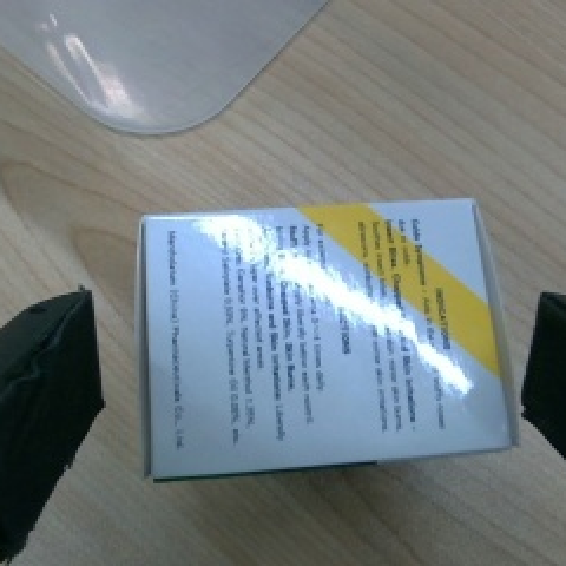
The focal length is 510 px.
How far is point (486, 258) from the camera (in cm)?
9.0
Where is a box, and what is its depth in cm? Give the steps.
Location: (324, 359)
Edges: (141, 349), (498, 320)
Span in pixels = √((498 − 141)² + (349 − 320)²) = 358 px
Real span ≈ 6.1 cm
Distance from the camera = focal length × real span ÷ span in pixels = 510 × 6.1 ÷ 358 = 8.7 cm
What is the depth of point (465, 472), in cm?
12.7
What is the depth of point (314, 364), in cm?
8.4
